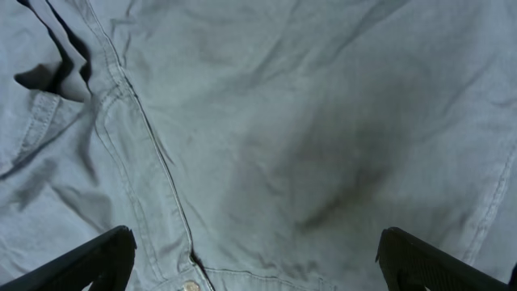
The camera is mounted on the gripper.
- gripper pushed 180mm where it points... still short of the grey cloth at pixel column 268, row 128? (Y/N)
- N
- what sideways move puts the gripper in line with the grey cloth? Answer in mm.
- 9mm right, more or less.
